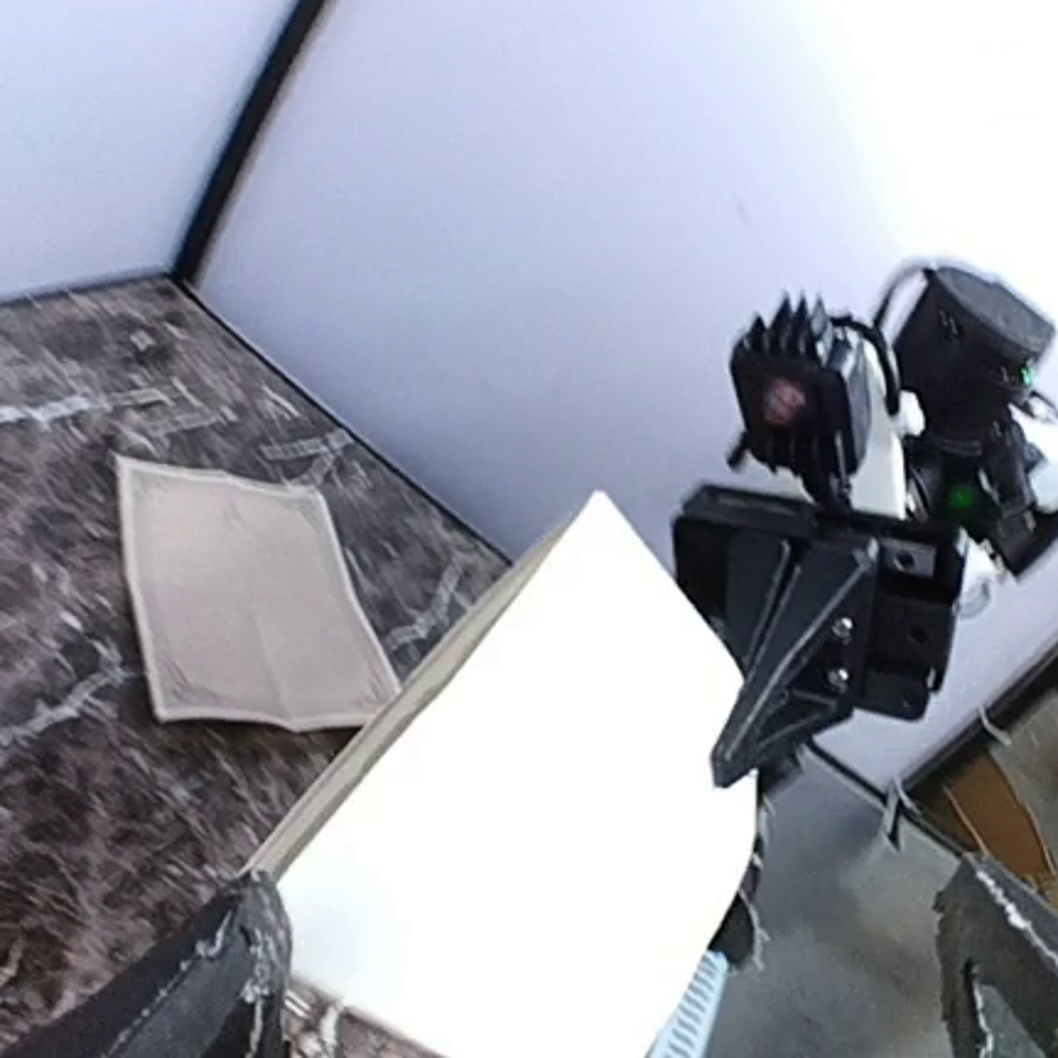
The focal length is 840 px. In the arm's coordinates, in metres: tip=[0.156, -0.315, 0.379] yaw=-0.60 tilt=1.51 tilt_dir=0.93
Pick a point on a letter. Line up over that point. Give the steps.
Letter: pixel (533, 823)
Going straight down, the gripper lands: below the picture
Offset right in the picture ≈ 0.017 m
Offset up in the picture ≈ 0.062 m
Picture right, in the arm's axes = (cos(yaw), sin(yaw)) = (cos(-0.60), sin(-0.60)) = (0.825, -0.565)
Picture up, in the arm's axes = (-sin(yaw), cos(yaw)) = (0.565, 0.825)
Move = offset right × picture right + offset up × picture up = 0.017 × (0.825, -0.565) + 0.062 × (0.565, 0.825) = (0.049, 0.042) m
Goal = tip + move = (0.156, -0.315) + (0.049, 0.042) = (0.205, -0.273) m
Length of the move = √(0.049² + 0.042²) = 0.065 m
Lined up to begin with (within 0.02 m)? 0.065 ≥ 0.02, so no
